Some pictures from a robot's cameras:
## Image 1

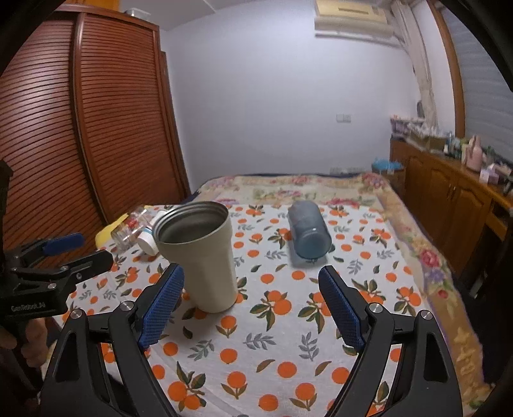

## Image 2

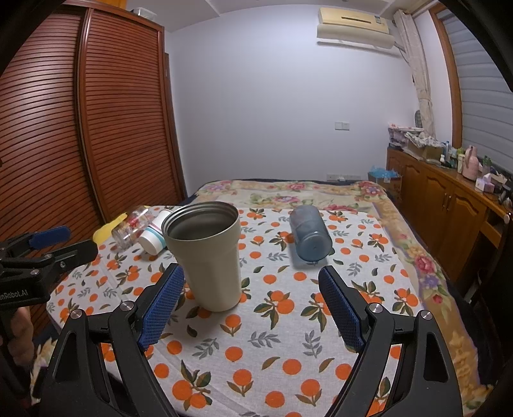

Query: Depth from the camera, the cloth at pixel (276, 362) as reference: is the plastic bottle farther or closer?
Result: farther
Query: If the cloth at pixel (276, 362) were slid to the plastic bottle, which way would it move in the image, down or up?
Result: up
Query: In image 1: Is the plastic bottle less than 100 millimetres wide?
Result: Yes.
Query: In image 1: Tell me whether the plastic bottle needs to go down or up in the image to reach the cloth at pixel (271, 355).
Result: down
